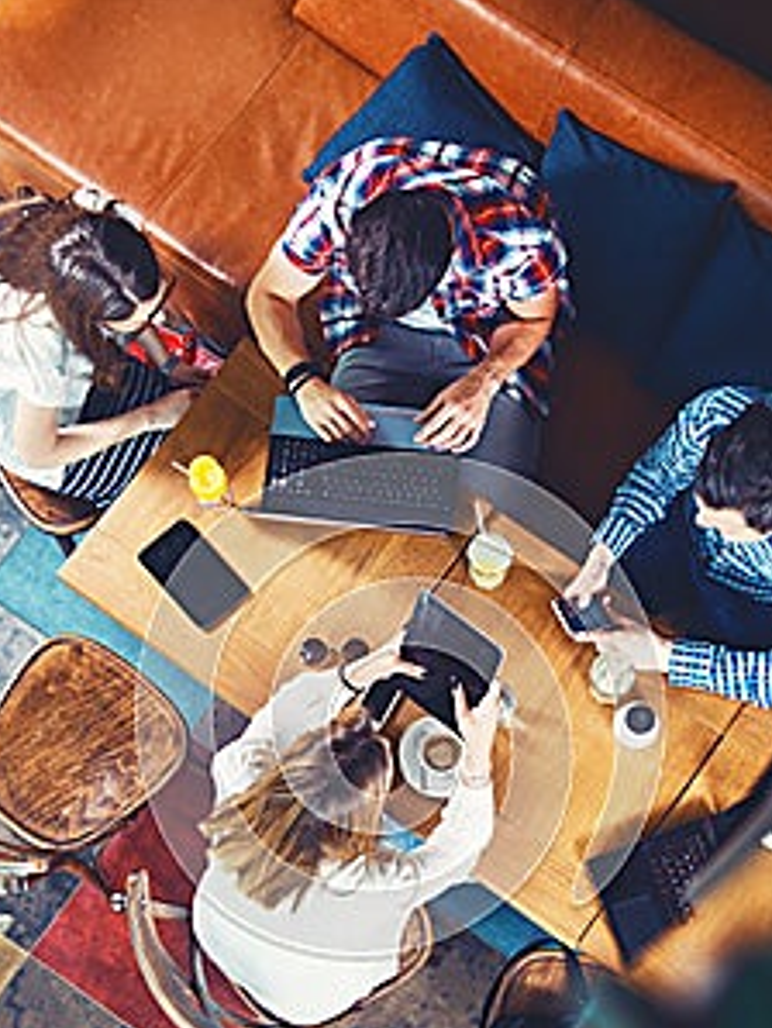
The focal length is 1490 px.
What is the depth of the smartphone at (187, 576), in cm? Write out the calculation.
Edge pixels: (158, 535), (231, 616)
Real size across the view ~ 20.1 cm
Size in pixels = sqrt((231 - 158)**2 + (616 - 535)**2) = 109 px
Distance = focal length * real size / size in pixels = 1490 * 20.1 / 109 = 274.8 cm
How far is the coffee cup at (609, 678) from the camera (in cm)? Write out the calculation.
Edge pixels: (610, 655), (610, 704)
Real size across the view ~ 9.0 cm
Size in pixels = 704 - 655 = 49 px
Distance = focal length * real size / size in pixels = 1490 * 9.0 / 49 = 273.7 cm
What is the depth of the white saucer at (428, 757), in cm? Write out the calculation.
Edge pixels: (428, 716), (428, 799)
Real size across the view ~ 14.9 cm
Size in pixels = 799 - 716 = 83 px
Distance = focal length * real size / size in pixels = 1490 * 14.9 / 83 = 267.5 cm
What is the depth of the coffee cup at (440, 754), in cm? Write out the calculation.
Edge pixels: (442, 733), (442, 775)
Real size across the view ~ 7.6 cm
Size in pixels = 775 - 733 = 42 px
Distance = focal length * real size / size in pixels = 1490 * 7.6 / 42 = 269.6 cm
